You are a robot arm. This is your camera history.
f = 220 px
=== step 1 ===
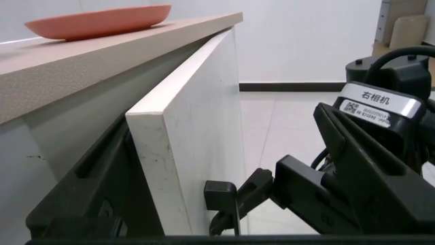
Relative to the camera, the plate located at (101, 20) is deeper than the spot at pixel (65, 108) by 0.058 m.
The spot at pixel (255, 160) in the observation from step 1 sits 1.334 m from the camera.
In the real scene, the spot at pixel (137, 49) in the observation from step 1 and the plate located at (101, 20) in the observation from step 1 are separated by 0.056 m, point to point.
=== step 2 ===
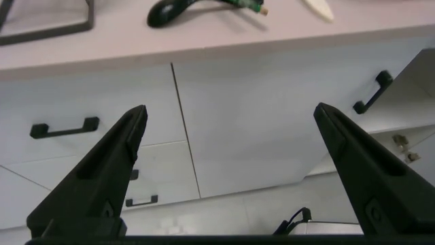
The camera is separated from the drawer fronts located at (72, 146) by 0.424 m.
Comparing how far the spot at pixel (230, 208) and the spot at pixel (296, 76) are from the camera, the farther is the spot at pixel (230, 208).
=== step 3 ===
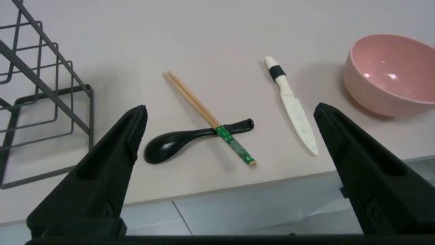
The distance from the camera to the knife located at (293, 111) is 0.348 m.
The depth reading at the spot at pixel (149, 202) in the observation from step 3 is 0.283 m.
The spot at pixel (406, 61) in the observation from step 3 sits 0.371 m from the camera.
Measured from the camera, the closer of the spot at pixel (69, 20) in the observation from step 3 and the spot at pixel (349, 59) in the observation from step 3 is the spot at pixel (349, 59) in the observation from step 3.
